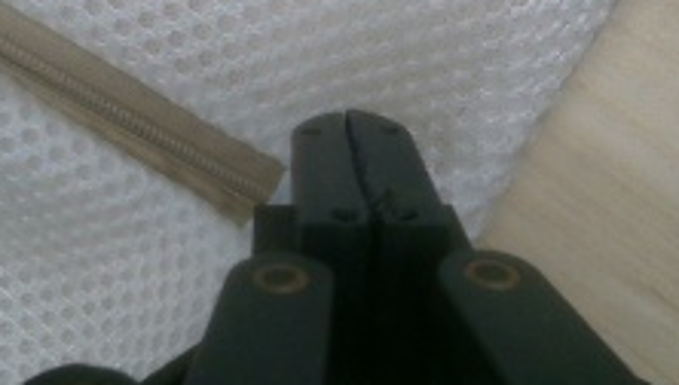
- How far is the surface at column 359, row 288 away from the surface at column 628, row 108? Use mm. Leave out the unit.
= 63
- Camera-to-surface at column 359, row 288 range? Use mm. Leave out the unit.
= 73
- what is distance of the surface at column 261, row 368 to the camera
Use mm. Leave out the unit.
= 56
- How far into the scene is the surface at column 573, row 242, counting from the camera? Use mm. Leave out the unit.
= 113
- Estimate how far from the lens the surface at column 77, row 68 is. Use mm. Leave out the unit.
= 111
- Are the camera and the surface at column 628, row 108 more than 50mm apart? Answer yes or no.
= Yes.
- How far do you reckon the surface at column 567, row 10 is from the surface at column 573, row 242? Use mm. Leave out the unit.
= 38
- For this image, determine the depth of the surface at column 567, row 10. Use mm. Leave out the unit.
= 107
